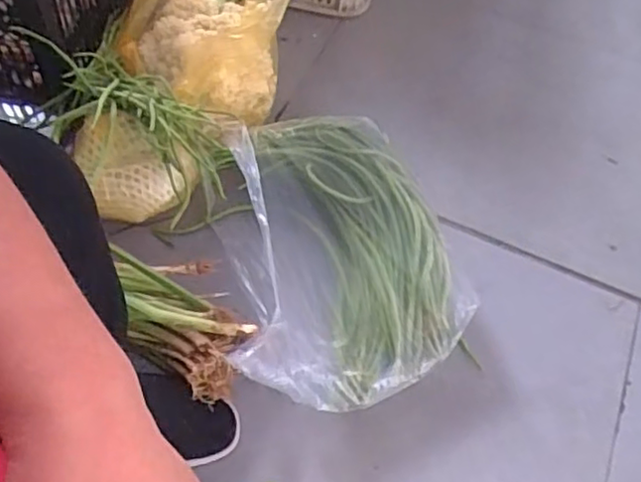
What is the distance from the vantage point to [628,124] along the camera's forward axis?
1058 millimetres

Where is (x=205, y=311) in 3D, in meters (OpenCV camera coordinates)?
(-0.137, 0.083, 0.764)

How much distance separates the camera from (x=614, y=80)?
1.099m

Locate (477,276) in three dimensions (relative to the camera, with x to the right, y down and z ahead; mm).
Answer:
(203, 46, 873)

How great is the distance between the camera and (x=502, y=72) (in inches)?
44.50

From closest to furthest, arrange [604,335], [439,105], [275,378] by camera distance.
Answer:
[275,378] < [604,335] < [439,105]

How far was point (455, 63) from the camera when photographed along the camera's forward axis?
1.163m

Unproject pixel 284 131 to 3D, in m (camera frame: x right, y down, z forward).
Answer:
(-0.049, -0.146, 0.860)

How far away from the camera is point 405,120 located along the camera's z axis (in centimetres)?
104.5

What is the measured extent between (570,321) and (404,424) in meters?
0.264

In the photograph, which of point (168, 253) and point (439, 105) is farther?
point (439, 105)

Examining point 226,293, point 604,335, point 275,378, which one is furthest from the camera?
point 604,335

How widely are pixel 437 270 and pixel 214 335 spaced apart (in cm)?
28.4

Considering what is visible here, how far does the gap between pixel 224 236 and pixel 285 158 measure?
139 mm

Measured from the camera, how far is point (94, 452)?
237mm

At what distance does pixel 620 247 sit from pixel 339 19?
576 mm

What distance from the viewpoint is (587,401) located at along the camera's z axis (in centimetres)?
82.9

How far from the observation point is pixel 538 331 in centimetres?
85.9

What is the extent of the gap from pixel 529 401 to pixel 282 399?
29.7 cm

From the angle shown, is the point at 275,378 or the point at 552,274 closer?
the point at 275,378

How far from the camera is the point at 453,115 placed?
108.8 cm

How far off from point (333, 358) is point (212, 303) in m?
0.161

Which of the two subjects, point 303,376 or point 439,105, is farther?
point 439,105
